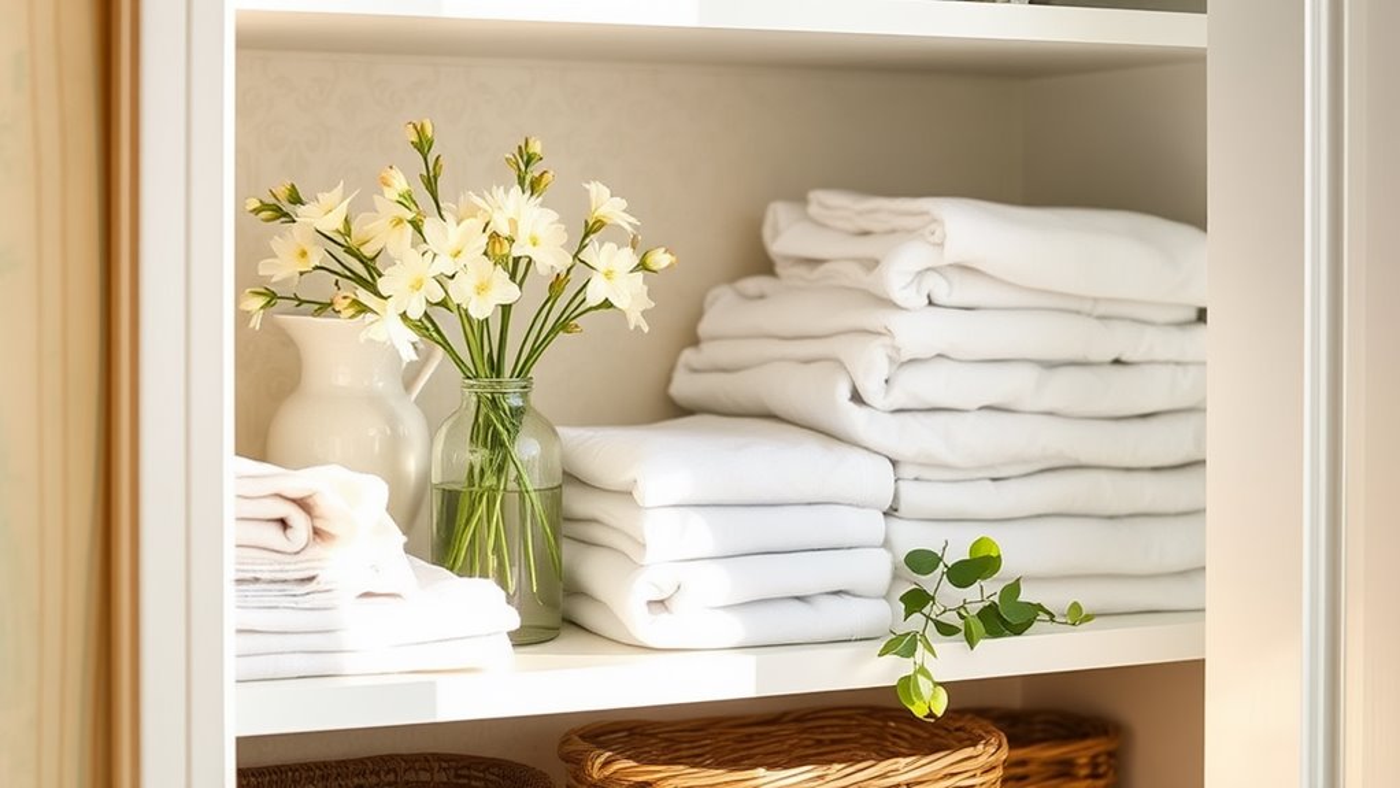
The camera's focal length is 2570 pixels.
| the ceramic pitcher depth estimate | 1.88 meters |
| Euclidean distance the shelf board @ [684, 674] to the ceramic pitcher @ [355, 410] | 0.32 meters |
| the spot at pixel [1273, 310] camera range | 1.68 meters |
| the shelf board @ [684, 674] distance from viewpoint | 1.77 meters |
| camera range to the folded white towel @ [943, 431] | 1.91 meters |
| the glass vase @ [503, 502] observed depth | 1.83 meters |
